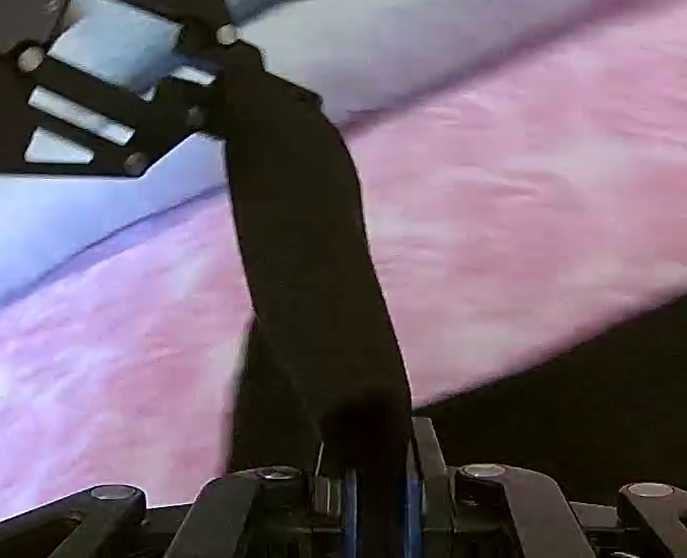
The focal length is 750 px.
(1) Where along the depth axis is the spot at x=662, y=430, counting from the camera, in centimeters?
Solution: 33.6 cm.
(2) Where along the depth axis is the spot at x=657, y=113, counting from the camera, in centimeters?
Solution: 47.8 cm.
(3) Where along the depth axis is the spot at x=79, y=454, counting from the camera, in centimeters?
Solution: 57.3 cm.
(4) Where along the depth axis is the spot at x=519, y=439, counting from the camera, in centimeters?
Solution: 37.6 cm.
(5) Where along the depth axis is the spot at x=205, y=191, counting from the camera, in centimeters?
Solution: 72.2 cm.
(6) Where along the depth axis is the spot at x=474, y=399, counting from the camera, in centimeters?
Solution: 41.0 cm.
